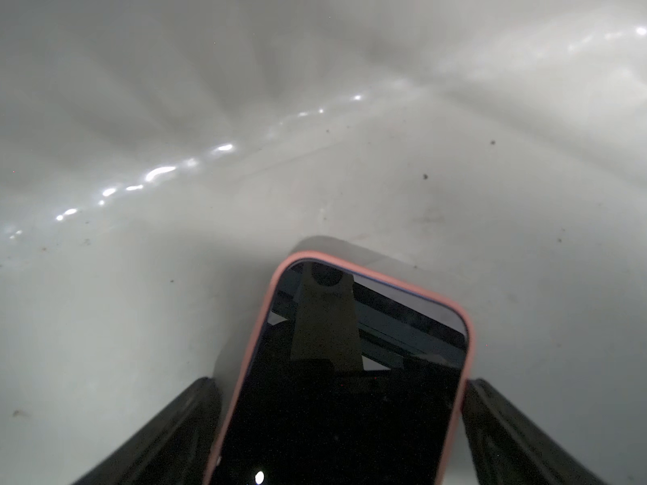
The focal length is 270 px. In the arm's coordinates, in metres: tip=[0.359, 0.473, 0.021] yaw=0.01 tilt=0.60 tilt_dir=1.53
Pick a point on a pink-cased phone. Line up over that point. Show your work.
Pink-cased phone: pixel (308, 255)
Where the gripper would land: (348, 394)
Offset right in the image ≈ -0.016 m
Offset up in the image ≈ 0.045 m
Image right, in the arm's axes = (cos(yaw), sin(yaw)) = (cos(0.01), sin(0.01)) = (1.000, 0.010)
Image up, in the arm's axes = (-sin(yaw), cos(yaw)) = (-0.010, 1.000)
Move = offset right × image right + offset up × image up = -0.016 × (1.000, 0.010) + 0.045 × (-0.010, 1.000) = (-0.016, 0.045) m
Goal = tip + move = (0.359, 0.473) + (-0.016, 0.045) = (0.343, 0.518) m
Length of the move = √((-0.016)² + 0.045²) = 0.048 m
Lined up to begin with (within 0.02 m)? 0.048 ≥ 0.02, so no
